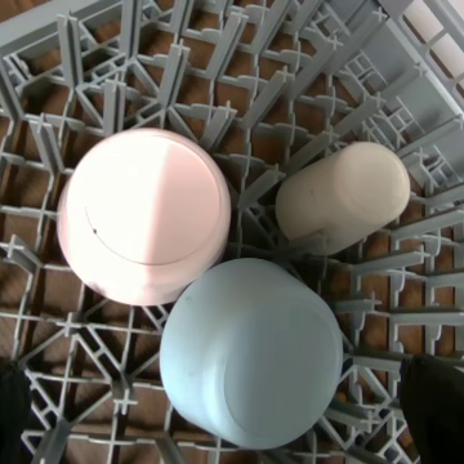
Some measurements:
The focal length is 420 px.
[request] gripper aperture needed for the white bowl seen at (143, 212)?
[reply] 11.0 cm.
